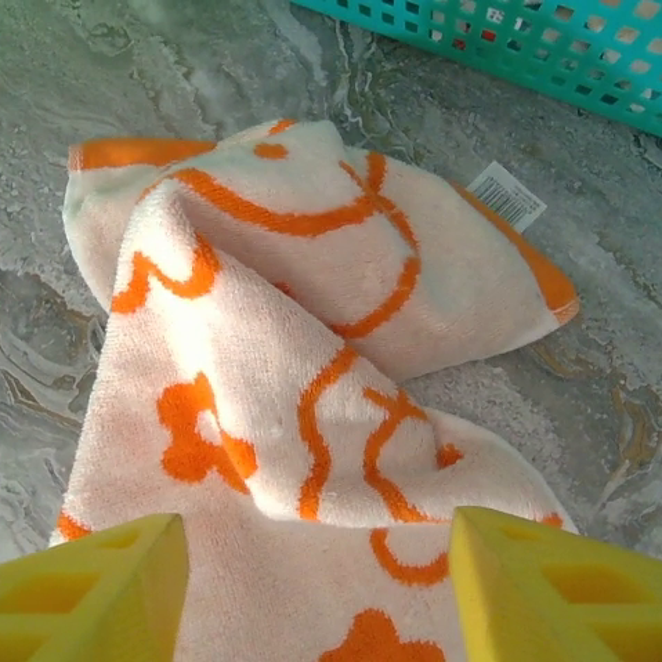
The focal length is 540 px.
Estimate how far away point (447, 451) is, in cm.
19.9
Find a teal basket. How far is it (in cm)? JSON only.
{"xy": [588, 55], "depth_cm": 19.0}
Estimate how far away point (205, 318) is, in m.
0.159
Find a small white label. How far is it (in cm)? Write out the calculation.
Position in the image: (505, 194)
Opposite edges: (481, 175), (534, 221)
Apparent size = sqrt((534 - 481)^2 + (221 - 175)^2) = 70 px
Actual size: about 3.0 cm
Depth = focal length * actual size / apparent size = 540 * 3.0 / 70 = 23.1 cm
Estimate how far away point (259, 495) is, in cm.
17.7
